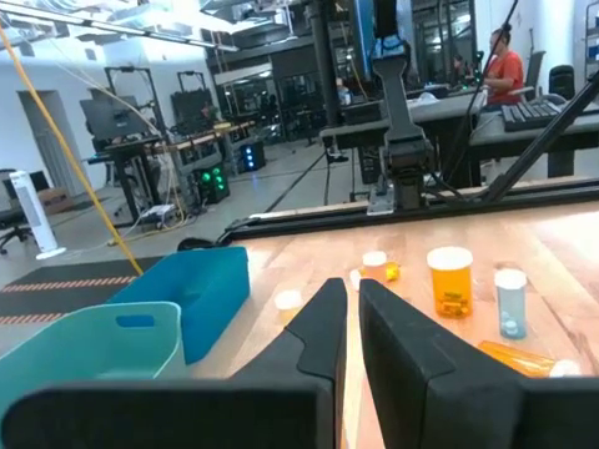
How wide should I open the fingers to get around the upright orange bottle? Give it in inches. 1.5 inches
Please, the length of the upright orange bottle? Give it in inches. 3.0 inches
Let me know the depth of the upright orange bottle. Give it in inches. 16.2 inches
